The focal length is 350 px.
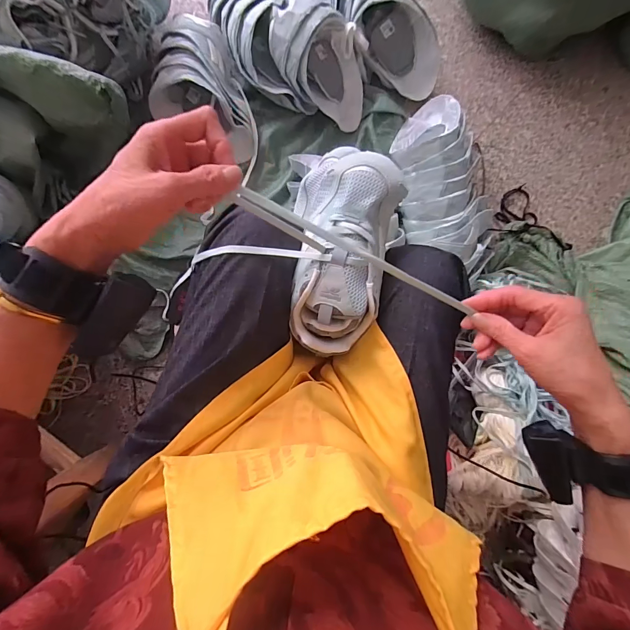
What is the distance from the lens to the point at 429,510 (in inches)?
11.01

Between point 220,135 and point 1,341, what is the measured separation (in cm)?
21.4

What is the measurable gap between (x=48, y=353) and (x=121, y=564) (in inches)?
6.25

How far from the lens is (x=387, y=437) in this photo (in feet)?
1.214

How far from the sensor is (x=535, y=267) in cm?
85.9

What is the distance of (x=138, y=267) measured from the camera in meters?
0.767

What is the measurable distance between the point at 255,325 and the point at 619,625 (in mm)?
404

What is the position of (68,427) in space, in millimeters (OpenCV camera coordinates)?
(-551, 252, 778)

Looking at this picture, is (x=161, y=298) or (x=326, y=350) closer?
(x=326, y=350)

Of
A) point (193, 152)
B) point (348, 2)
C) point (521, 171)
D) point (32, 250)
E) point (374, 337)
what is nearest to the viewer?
point (32, 250)

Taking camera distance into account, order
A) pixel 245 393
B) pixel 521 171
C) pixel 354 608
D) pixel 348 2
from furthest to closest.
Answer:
pixel 521 171 > pixel 348 2 > pixel 245 393 > pixel 354 608

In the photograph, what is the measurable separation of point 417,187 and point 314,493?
702 mm

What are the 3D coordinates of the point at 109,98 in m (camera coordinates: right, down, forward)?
(-0.347, -0.365, 0.588)

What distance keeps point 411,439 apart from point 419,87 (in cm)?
86.7

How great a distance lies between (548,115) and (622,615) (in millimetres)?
1097

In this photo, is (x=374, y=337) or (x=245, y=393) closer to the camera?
(x=245, y=393)

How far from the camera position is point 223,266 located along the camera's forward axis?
1.283 ft

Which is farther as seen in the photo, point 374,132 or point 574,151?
point 574,151

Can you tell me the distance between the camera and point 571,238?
2.990 ft

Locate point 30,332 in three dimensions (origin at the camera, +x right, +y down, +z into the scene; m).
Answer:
(-0.202, 0.012, 0.246)

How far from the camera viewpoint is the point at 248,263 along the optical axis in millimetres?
389

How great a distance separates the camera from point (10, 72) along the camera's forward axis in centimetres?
55.4

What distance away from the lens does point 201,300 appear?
1.292 ft
